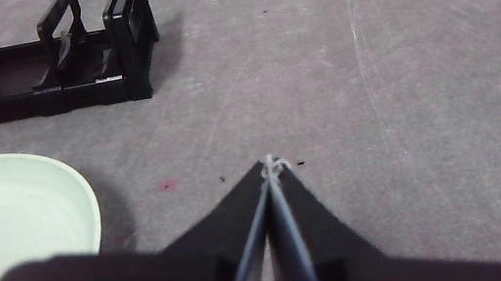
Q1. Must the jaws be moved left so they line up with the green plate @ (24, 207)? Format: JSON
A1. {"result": true}

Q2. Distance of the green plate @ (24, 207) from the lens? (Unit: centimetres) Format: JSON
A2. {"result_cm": 29.4}

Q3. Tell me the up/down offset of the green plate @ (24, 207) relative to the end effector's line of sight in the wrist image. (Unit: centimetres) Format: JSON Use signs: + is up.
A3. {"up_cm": -10.9}

